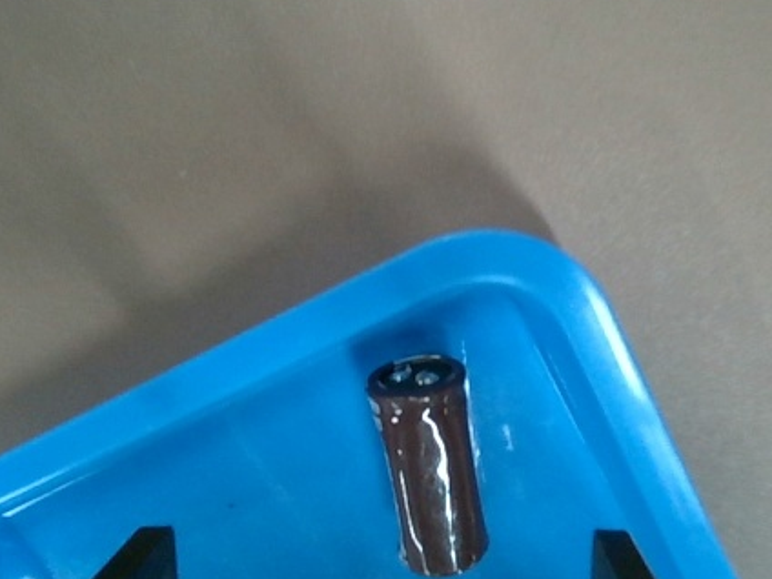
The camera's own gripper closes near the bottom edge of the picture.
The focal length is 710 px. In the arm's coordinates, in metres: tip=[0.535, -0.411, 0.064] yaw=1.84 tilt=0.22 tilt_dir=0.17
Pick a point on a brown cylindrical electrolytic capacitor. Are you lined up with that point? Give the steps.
Brown cylindrical electrolytic capacitor: at (416, 394)
Going straight down, the gripper lands at: (395, 471)
Offset right in the picture ≈ 0.007 m
Offset up in the picture ≈ 0.024 m
Picture right, in the arm's axes = (cos(yaw), sin(yaw)) = (cos(1.84), sin(1.84)) = (-0.266, 0.964)
Picture up, in the arm's axes = (-sin(yaw), cos(yaw)) = (-0.964, -0.266)
Move = offset right × picture right + offset up × picture up = 0.007 × (-0.266, 0.964) + 0.024 × (-0.964, -0.266) = (-0.025, 0.000) m
New position = tip + move = (0.535, -0.411) + (-0.025, 0.000) = (0.510, -0.411) m
Length of the move = √((-0.025)² + 0.000²) = 0.025 m
Lined up (within 0.02 m)? 0.025 ≥ 0.02, so no
